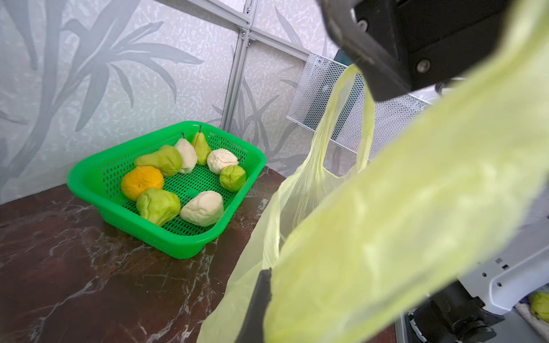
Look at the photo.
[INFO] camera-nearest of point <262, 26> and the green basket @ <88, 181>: green basket @ <88, 181>
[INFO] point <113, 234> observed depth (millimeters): 347
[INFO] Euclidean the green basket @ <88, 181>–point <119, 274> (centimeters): 15.2
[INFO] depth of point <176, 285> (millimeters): 320
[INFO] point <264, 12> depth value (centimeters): 63.1
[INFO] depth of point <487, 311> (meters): 0.304
